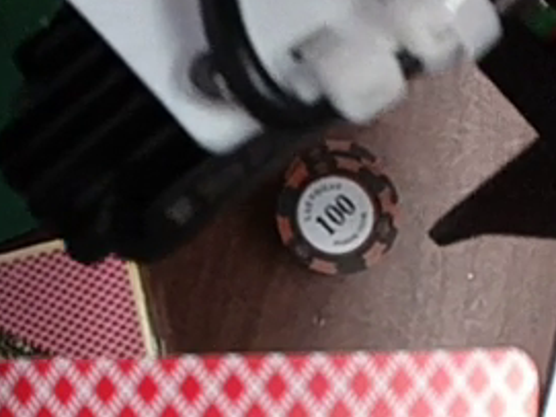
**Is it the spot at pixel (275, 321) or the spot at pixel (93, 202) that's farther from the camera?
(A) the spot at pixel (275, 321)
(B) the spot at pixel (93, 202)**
(A) the spot at pixel (275, 321)

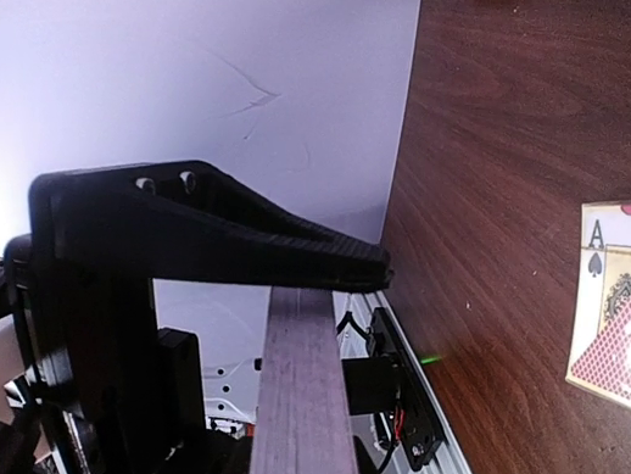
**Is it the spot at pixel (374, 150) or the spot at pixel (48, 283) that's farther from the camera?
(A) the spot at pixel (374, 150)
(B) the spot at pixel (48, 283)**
(A) the spot at pixel (374, 150)

